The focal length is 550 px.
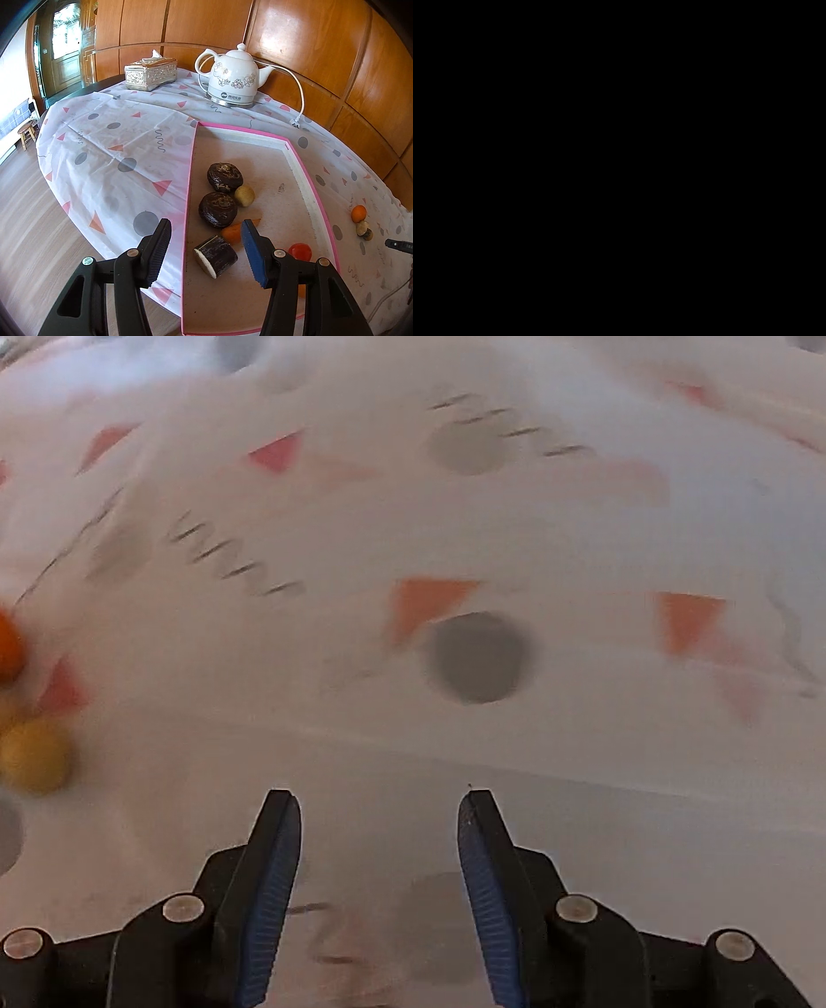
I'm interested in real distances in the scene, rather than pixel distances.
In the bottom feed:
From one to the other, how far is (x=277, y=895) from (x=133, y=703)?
108 mm

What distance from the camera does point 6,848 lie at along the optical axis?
0.487ft

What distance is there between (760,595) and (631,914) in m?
0.110

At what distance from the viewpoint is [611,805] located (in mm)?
139

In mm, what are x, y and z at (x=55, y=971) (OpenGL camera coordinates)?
(-53, -46, -60)

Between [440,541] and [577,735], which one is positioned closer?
[577,735]

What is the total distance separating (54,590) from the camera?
0.190m

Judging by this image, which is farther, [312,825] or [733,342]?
[733,342]

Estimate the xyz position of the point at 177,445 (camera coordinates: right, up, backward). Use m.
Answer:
(-0.104, 0.101, -0.212)

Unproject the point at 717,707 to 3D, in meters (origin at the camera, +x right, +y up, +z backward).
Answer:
(0.091, -0.011, -0.145)

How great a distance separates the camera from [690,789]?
13.7cm

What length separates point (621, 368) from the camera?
17.7 cm

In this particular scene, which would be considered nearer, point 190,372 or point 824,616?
point 824,616

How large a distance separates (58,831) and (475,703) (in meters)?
0.145

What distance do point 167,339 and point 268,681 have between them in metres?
0.209

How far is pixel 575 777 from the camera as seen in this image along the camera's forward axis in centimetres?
14.3

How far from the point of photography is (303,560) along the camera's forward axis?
0.593 ft

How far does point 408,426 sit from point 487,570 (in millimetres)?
74

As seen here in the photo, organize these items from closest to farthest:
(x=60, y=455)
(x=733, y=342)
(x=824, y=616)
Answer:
(x=824, y=616) → (x=733, y=342) → (x=60, y=455)

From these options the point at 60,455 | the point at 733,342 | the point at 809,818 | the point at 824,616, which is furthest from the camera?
the point at 60,455

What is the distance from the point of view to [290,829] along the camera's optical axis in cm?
10.5

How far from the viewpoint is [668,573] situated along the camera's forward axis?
0.163 meters

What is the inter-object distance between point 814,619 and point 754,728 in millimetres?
50
